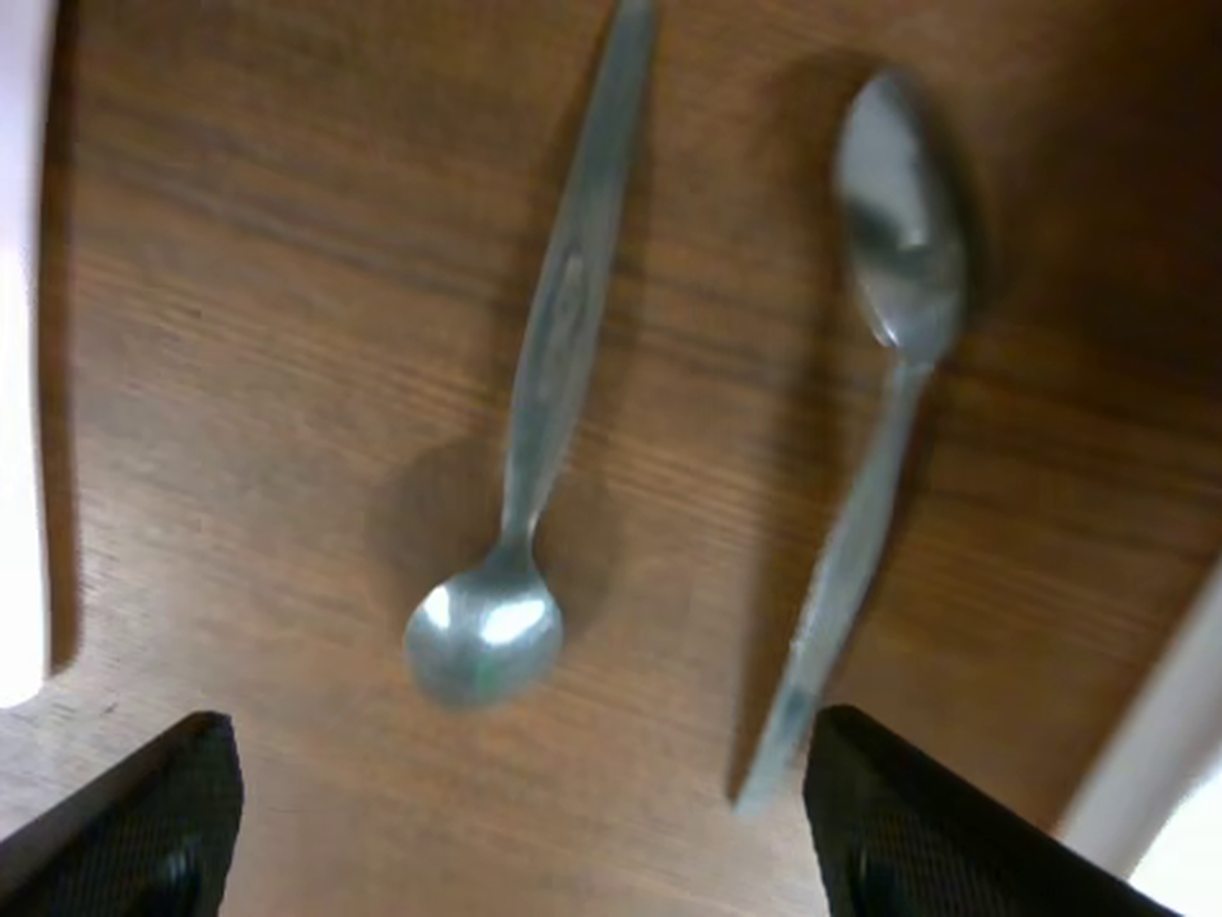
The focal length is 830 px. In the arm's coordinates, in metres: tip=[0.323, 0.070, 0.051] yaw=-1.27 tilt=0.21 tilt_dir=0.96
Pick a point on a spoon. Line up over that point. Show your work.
Spoon: at (484, 625)
Going straight down, the gripper lands at: (568, 547)
Error right in the picture ≈ -0.015 m
Error up in the picture ≈ -0.016 m
Picture right, in the arm's axes = (cos(yaw), sin(yaw)) = (cos(-1.27), sin(-1.27)) = (0.296, -0.955)
Picture up, in the arm's axes = (-sin(yaw), cos(yaw)) = (0.955, 0.296)
Move = error right * picture right + error up * picture up = -0.015 * (0.296, -0.955) + (-0.016) * (0.955, 0.296) = (-0.020, 0.010) m
Target = tip + move = (0.323, 0.070) + (-0.020, 0.010) = (0.303, 0.080) m
Length of the move = sqrt((-0.020)^2 + 0.010^2) = 0.022 m
Lined up already (within 0.02 m)? 0.022 >= 0.02, so no
